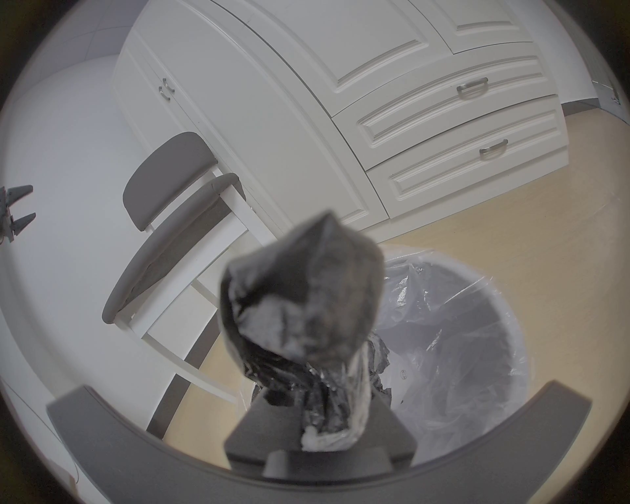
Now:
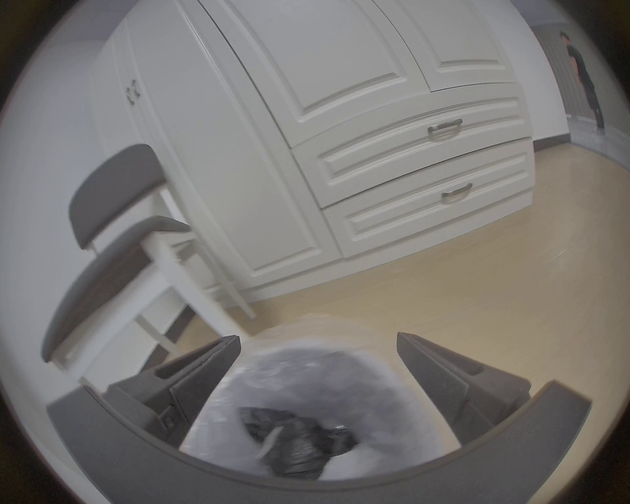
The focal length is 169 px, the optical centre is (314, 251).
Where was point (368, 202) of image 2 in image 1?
[409, 162]
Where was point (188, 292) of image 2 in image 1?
[261, 236]
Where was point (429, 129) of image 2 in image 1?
[458, 88]
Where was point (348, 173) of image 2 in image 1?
[388, 134]
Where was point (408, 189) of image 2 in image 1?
[446, 146]
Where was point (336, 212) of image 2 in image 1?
[380, 173]
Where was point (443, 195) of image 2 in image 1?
[481, 151]
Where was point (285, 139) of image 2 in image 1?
[325, 109]
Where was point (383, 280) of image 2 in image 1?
[428, 237]
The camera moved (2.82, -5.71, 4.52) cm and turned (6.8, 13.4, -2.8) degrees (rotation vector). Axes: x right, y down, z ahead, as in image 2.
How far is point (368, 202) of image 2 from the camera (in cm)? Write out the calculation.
In image 1: (409, 162)
Lens distortion: too large to triangulate
Estimated depth ~ 45.2 cm
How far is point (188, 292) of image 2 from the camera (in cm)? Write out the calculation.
In image 1: (261, 236)
Lens distortion: too large to triangulate
Estimated depth ~ 19.7 cm
